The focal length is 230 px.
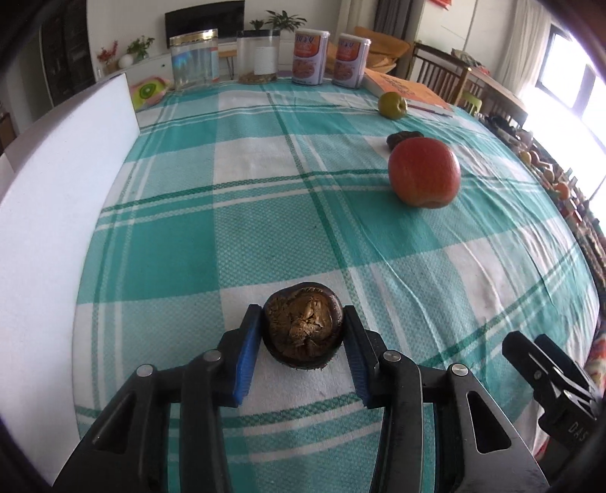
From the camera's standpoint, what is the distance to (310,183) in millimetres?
195

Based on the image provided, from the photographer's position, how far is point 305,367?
0.096m

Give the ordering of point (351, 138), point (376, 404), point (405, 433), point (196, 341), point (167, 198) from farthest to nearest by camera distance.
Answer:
point (351, 138)
point (167, 198)
point (196, 341)
point (376, 404)
point (405, 433)

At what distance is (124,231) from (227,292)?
0.110 meters

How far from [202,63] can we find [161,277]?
1.289ft

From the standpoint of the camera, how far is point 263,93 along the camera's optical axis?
320 millimetres

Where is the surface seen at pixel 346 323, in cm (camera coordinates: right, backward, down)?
(2.1, -9.9, 3.2)

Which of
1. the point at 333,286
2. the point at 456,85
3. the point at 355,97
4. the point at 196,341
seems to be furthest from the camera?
the point at 456,85

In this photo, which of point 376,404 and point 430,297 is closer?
point 376,404

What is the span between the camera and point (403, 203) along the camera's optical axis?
19.6cm

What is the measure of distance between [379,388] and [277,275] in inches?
3.79

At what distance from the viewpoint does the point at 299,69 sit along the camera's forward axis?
13.48 inches

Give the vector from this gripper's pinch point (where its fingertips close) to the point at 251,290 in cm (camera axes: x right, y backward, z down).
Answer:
(-2.9, -0.7, -1.1)

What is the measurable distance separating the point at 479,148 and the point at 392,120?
0.201 m

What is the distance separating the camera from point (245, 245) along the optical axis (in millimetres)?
155

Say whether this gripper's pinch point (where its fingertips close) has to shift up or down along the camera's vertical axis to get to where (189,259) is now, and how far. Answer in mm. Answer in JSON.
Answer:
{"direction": "up", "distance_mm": 29}

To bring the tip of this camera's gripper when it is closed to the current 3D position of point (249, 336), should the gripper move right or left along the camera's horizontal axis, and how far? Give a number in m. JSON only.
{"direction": "left", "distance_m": 0.020}

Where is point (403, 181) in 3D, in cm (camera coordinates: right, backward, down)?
(8.4, -17.0, -5.6)

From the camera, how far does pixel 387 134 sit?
0.906 feet

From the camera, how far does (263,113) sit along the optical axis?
0.273 meters

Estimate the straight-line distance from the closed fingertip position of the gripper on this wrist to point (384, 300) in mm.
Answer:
56

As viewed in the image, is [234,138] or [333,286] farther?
[234,138]

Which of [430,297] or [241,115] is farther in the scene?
[241,115]

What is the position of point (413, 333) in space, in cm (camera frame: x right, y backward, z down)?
(7.2, -12.9, 5.2)

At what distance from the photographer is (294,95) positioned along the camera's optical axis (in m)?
0.322

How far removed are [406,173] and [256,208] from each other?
0.399ft

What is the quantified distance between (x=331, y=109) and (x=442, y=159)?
215 millimetres
